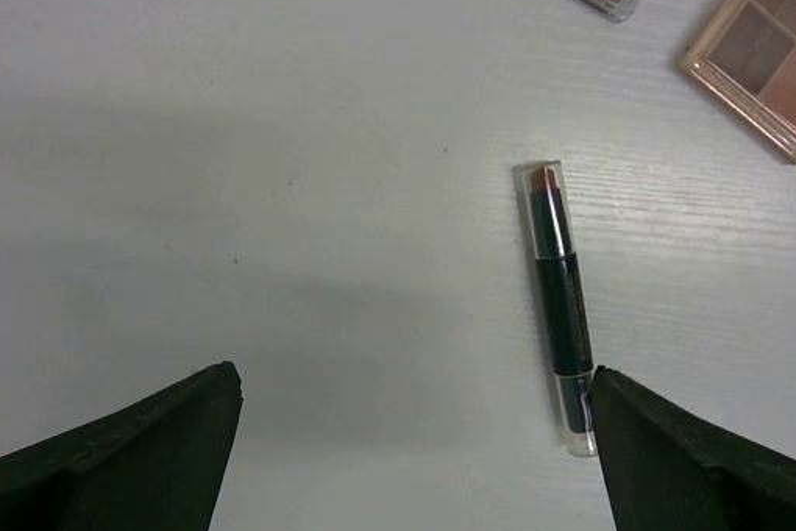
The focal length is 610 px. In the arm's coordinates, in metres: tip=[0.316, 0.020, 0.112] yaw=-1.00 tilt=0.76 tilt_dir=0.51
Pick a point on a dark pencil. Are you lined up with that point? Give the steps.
Dark pencil: pixel (561, 302)
Where the gripper would land, going straight down: (410, 318)
Offset right in the image ≈ 0.059 m
Offset up in the image ≈ 0.007 m
Image right, in the arm's axes = (cos(yaw), sin(yaw)) = (cos(-1.00), sin(-1.00)) = (0.540, -0.841)
Image up, in the arm's axes = (-sin(yaw), cos(yaw)) = (0.841, 0.540)
Move = offset right · image right + offset up · image up = 0.059 · (0.540, -0.841) + 0.007 · (0.841, 0.540) = (0.038, -0.046) m
Target = tip + move = (0.316, 0.020) + (0.038, -0.046) = (0.354, -0.026) m
Length of the move = √(0.038² + (-0.046)²) = 0.060 m
Lined up (within 0.02 m)? 0.060 ≥ 0.02, so no
